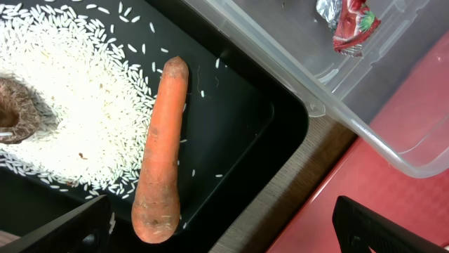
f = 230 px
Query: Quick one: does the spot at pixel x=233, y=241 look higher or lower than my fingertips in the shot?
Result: Lower
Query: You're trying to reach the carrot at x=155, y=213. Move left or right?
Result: Left
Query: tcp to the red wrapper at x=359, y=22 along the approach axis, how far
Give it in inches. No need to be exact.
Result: About 4 in
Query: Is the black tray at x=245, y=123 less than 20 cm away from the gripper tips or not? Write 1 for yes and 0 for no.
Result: 1
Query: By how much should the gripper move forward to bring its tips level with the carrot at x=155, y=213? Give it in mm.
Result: About 53 mm
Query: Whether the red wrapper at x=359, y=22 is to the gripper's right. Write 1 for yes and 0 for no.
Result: 1
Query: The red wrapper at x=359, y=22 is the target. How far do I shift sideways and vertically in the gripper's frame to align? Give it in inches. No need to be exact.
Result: Right: 4 in; up: 3 in
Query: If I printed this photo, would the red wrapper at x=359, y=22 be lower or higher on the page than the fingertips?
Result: Higher
